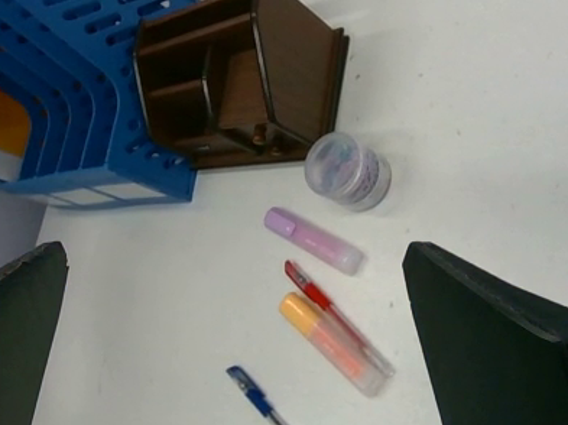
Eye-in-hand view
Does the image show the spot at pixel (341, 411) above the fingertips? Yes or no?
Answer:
No.
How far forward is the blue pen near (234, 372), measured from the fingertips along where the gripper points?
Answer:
Still 5.3 in.
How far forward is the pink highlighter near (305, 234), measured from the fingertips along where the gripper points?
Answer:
Still 8.9 in.
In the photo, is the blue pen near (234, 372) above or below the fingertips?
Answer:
In the photo, the blue pen near (234, 372) is below the fingertips.
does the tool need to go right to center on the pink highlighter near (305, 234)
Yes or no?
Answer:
Yes.
